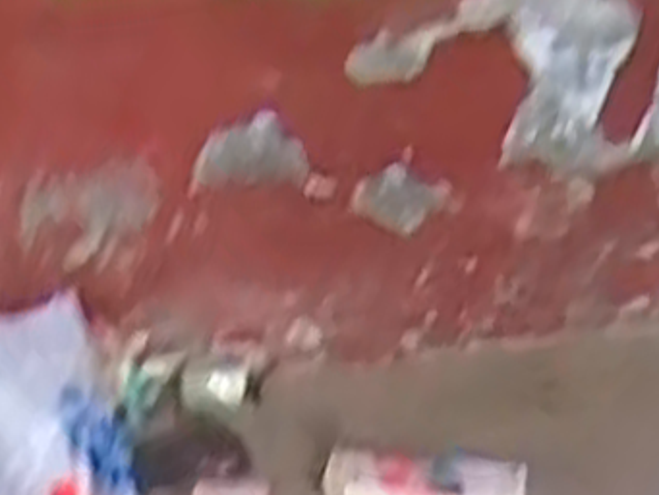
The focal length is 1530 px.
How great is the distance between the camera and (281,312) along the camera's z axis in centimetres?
202.6

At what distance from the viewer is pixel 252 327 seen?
202.5cm

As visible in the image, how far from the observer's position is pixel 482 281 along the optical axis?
6.893 feet

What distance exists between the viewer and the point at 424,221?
203.8 cm

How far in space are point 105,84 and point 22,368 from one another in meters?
0.462

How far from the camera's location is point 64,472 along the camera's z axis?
141.3 cm

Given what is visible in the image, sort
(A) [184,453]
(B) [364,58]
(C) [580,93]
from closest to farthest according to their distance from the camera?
(A) [184,453], (B) [364,58], (C) [580,93]

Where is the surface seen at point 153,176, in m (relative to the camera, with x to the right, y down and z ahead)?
(-0.210, -0.084, 1.875)

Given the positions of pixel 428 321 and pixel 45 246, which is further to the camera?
pixel 428 321

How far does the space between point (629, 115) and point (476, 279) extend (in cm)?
34.5

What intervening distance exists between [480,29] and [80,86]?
1.747 feet

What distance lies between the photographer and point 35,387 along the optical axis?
144.8cm

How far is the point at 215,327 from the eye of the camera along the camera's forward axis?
2.018 metres

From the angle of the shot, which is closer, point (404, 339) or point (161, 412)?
point (161, 412)

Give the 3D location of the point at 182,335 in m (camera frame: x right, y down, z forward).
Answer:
(-0.182, 0.110, 1.931)

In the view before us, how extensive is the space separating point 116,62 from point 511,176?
591 millimetres

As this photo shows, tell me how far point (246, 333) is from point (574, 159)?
1.791 ft

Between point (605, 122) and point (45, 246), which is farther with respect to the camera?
point (605, 122)

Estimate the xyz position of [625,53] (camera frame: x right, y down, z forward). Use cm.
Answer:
(42.5, -28.0, 220.0)

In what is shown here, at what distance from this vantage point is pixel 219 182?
1.926m

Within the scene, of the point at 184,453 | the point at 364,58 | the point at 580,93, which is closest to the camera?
the point at 184,453

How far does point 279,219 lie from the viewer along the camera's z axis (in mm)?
1978

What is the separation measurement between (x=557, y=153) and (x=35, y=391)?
38.39 inches
